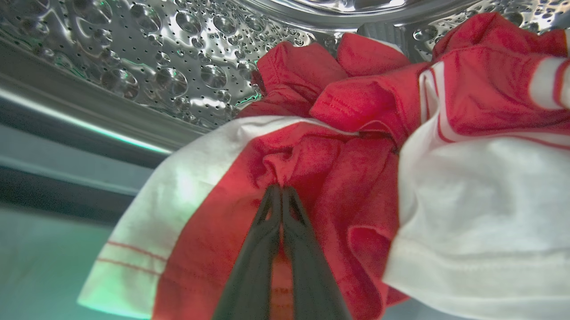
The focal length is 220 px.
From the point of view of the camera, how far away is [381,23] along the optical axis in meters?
0.240

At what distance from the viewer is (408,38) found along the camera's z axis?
248mm

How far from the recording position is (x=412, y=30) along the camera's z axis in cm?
25.0
